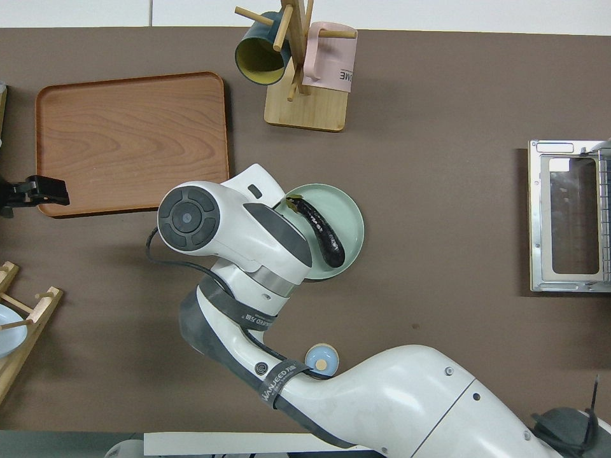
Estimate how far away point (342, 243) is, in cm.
83.7
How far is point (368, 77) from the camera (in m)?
0.882
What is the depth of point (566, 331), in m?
0.840
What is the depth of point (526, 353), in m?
0.838
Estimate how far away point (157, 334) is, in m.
0.827
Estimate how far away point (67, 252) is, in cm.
84.4
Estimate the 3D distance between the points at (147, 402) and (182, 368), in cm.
8.4
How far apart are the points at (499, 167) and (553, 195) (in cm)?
11.3
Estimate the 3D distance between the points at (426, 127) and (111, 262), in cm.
67.2
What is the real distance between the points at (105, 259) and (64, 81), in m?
0.374
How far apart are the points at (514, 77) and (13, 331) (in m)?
1.061
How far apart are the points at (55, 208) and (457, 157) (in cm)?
79.7
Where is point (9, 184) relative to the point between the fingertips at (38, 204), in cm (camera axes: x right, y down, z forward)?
3.5, -2.1, -10.8
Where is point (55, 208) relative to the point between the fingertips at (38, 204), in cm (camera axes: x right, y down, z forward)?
-7.6, -0.1, 15.7
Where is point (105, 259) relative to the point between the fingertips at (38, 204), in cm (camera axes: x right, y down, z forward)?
2.6, 9.8, 15.2
